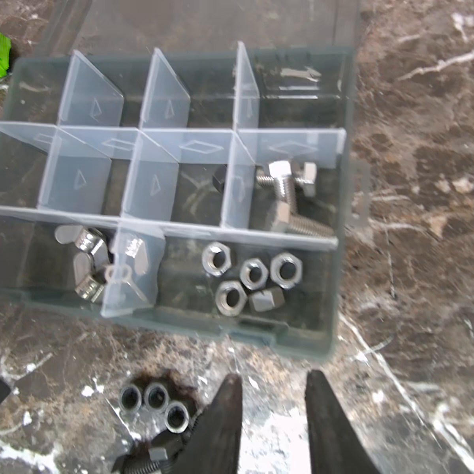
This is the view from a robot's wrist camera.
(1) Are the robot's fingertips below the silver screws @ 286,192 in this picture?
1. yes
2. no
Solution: 1. yes
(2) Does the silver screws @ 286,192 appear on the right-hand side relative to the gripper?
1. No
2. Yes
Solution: 2. Yes
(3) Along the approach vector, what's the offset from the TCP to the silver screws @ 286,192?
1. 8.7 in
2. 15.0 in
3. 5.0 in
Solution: 3. 5.0 in
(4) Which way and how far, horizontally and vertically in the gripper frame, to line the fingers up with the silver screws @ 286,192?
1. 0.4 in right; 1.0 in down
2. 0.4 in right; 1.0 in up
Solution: 2. 0.4 in right; 1.0 in up
